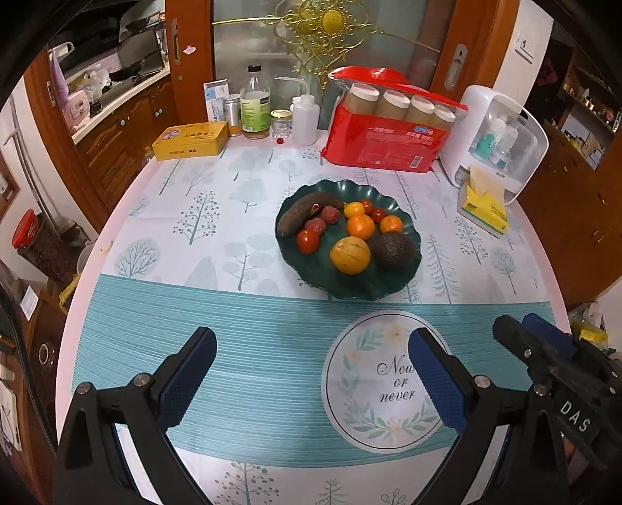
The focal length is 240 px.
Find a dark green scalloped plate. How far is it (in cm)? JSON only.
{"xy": [374, 282], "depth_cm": 34.7}
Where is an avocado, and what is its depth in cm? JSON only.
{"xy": [393, 249], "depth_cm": 32.8}
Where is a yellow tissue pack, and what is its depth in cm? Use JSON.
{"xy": [480, 199], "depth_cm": 43.0}
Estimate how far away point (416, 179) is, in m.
0.523
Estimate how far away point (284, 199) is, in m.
0.431
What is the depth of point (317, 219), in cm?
36.5
